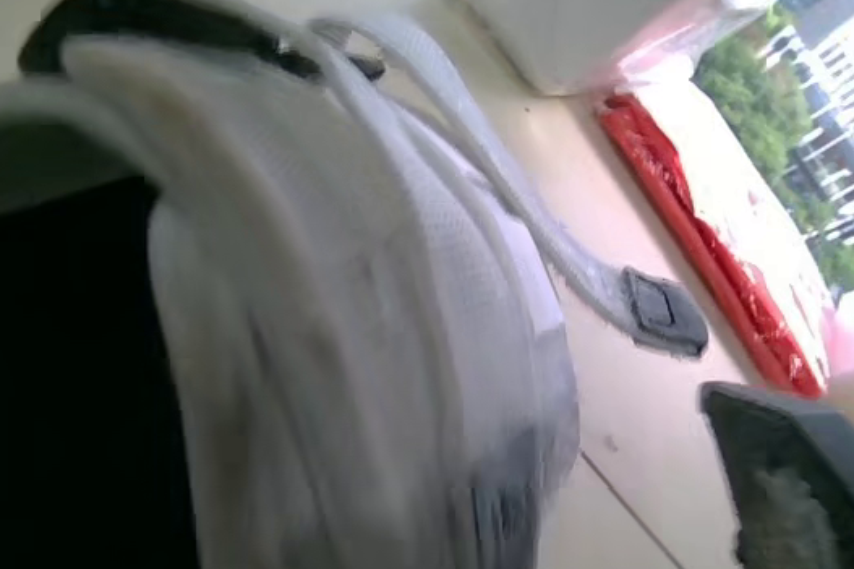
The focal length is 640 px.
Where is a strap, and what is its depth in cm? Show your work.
Pixel: (658, 316)
Edge pixels: (356, 20), (696, 356)
Span in the image = sqrt((696 - 356)^2 + (356 - 20)^2) = 478 px
Real span ≈ 9.3 cm
Distance from the camera = focal length * real span / span in the image = 640 * 9.3 / 478 = 12.5 cm
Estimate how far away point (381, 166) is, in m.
0.084
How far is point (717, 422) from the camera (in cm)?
9.6
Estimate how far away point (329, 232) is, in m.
0.075
